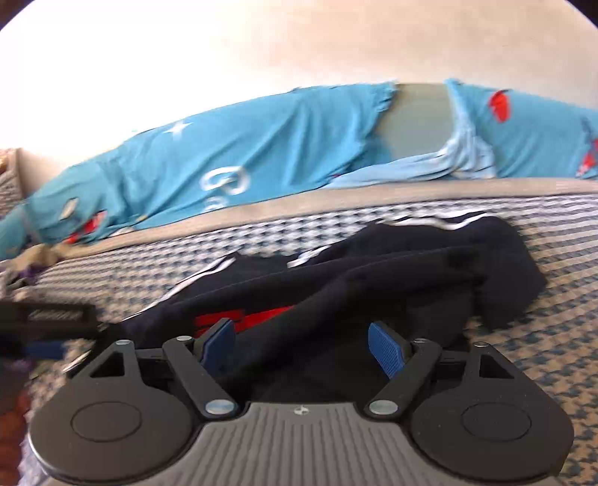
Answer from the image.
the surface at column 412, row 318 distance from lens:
21cm
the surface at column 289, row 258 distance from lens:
31cm
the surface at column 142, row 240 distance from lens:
42cm
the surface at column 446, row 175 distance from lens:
36cm
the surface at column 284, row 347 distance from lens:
19cm
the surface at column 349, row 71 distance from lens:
39cm
